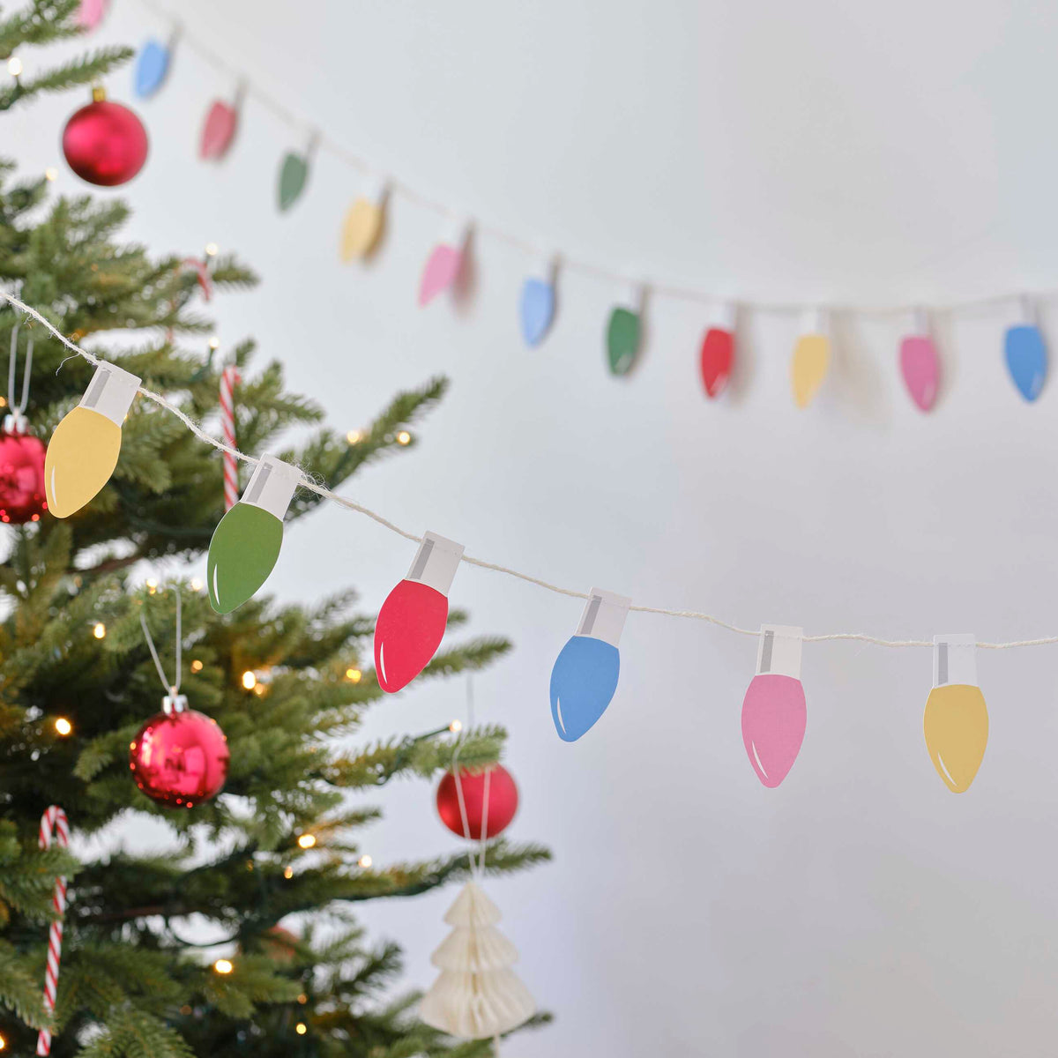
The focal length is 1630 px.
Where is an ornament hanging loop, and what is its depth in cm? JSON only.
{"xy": [173, 687], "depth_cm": 102.2}
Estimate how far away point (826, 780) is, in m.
1.303
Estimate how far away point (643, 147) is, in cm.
130.8
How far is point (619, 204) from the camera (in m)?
1.334
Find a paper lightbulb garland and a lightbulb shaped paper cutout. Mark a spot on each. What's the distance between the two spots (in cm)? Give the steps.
Paper lightbulb garland: at (414, 614), depth ≈ 88.2 cm
Lightbulb shaped paper cutout: at (776, 705), depth ≈ 90.1 cm
Offset in the image plane ≈ 20.5 cm
Depth offset = 90.1 − 88.2 = 1.9 cm
Straight-line distance = √(offset in the image plane² + depth offset²) = √(20.5² + 1.9²) = 20.6 cm
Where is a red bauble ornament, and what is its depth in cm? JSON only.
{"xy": [180, 756], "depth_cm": 95.0}
